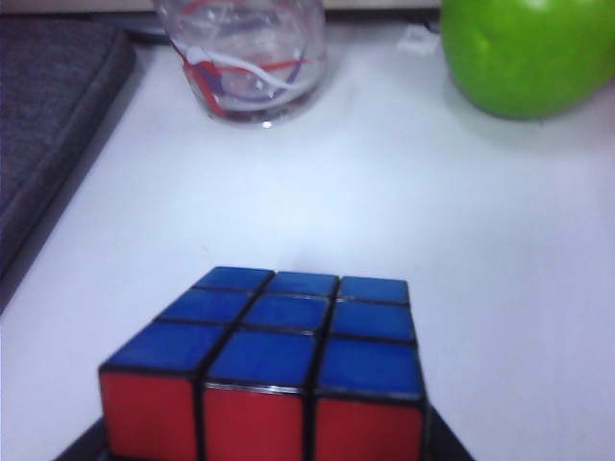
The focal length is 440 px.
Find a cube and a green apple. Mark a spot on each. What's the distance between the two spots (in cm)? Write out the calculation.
Cube: at (255, 384), depth ≈ 7.2 cm
Green apple: at (526, 58), depth ≈ 16.8 cm
Difference across the image ≈ 12.9 cm
Depth difference = 16.8 - 7.2 = 9.6 cm
Straight-line distance = sqrt(difference across the image^2 + depth difference^2) = sqrt(12.9^2 + 9.6^2) = 16.1 cm
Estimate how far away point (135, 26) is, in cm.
26.6
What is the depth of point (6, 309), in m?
0.179
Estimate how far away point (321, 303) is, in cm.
10.5
